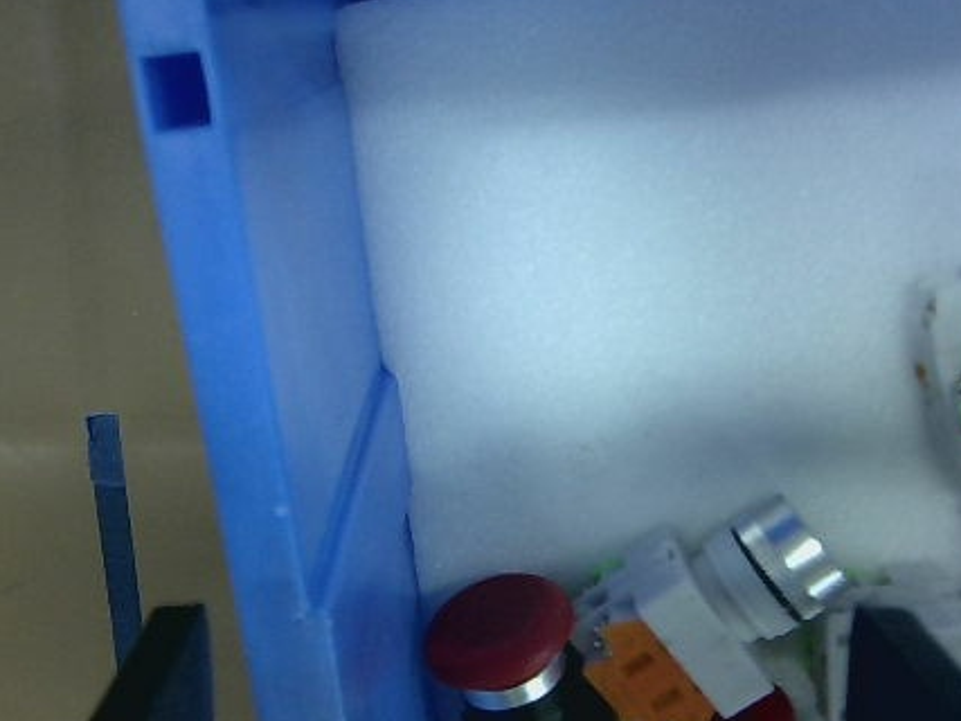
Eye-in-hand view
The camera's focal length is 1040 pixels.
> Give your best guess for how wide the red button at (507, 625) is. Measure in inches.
1.4
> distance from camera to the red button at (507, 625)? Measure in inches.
10.1
